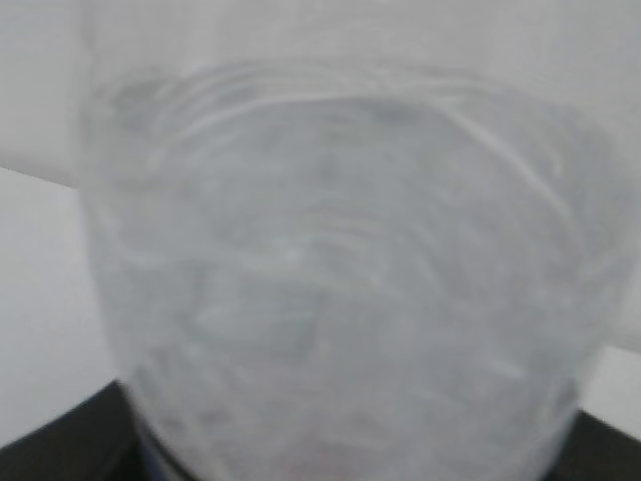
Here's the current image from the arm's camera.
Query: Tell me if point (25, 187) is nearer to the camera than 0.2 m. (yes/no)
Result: no
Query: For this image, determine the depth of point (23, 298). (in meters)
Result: 0.232 m
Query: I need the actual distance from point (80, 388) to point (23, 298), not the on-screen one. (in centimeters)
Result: 6.7 cm
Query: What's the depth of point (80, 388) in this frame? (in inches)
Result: 7.6 in
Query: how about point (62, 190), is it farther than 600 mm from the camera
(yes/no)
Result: no
